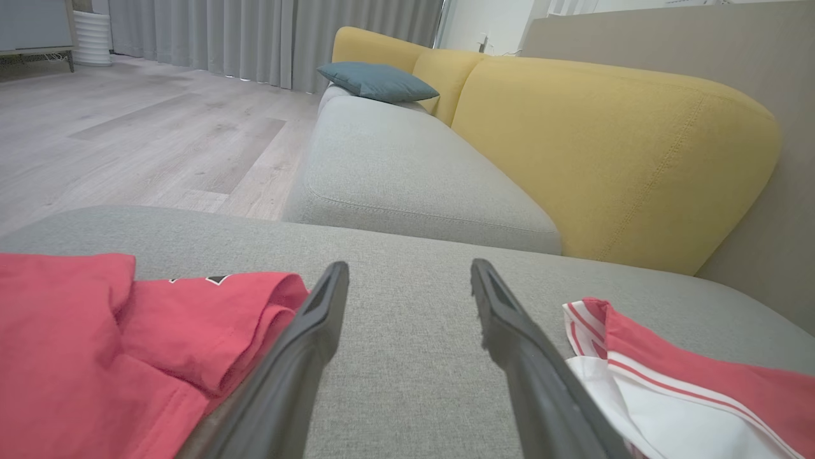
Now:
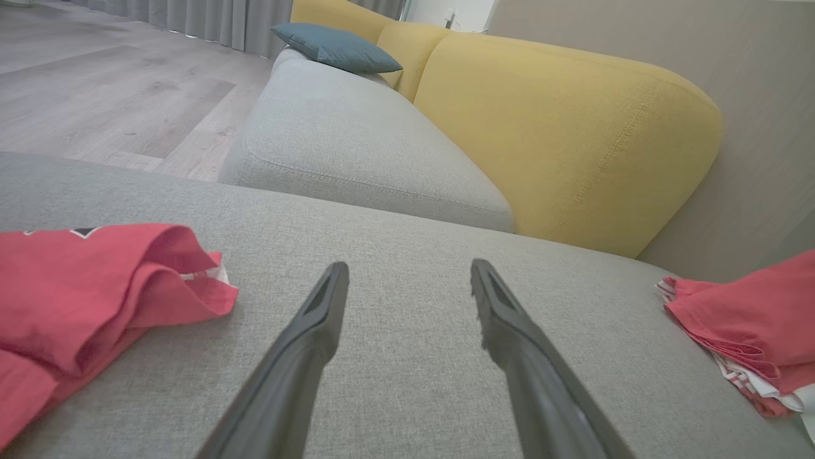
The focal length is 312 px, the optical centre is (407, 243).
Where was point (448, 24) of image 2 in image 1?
[481, 48]
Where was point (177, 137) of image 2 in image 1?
[239, 174]
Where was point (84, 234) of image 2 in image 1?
[217, 282]
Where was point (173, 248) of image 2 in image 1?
[286, 291]
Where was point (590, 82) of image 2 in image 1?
[632, 100]
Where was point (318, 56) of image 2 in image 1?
[361, 91]
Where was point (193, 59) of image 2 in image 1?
[248, 101]
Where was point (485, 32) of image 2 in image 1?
[519, 52]
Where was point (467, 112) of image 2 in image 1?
[506, 134]
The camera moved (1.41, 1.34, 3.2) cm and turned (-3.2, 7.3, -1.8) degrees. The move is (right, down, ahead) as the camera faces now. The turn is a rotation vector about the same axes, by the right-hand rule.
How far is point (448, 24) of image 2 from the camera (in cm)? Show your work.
Same point in image 1: (481, 48)
Lens distortion: small
With the camera's turn undone = (481, 48) rotated by (3.2, -7.3, 1.8) degrees = (448, 30)
Disparity in y = 30 - 24 = 6 px, too small to triangulate
Depth ≈ 200.9 cm
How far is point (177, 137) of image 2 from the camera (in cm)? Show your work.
Same point in image 1: (239, 174)
Lens distortion: small
With the camera's turn undone = (239, 174) rotated by (3.2, -7.3, 1.8) degrees = (183, 142)
Disparity in x = 183 - 177 = 6 px, too small to triangulate
Depth ≈ 112.0 cm
